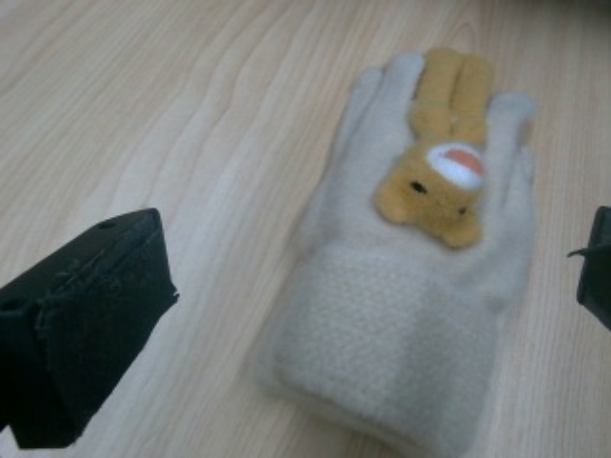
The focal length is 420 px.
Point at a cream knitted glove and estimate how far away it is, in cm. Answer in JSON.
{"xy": [377, 352], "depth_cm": 12.9}
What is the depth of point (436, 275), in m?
0.144
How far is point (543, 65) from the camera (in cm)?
26.9
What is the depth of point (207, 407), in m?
0.153
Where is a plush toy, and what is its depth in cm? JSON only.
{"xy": [428, 193], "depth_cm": 14.5}
